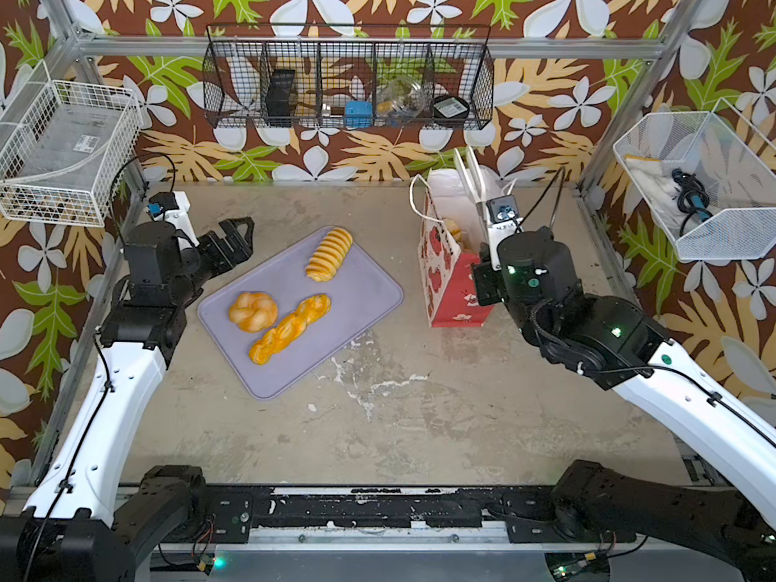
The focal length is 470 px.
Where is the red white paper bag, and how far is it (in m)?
(449, 239), 0.795 m
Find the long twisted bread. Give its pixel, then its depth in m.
(311, 308), 0.976 m
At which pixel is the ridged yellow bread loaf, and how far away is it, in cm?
(324, 260), 103.2 cm
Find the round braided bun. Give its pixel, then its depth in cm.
(251, 312), 95.9 cm
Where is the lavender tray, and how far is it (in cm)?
(361, 295), 101.0 cm
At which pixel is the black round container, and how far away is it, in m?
(449, 108), 0.976 m
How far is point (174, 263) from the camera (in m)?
0.595
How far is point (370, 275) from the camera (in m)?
1.056
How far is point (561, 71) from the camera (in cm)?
103.2
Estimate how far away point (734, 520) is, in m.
0.476
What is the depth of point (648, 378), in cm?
43.7
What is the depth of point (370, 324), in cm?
96.4
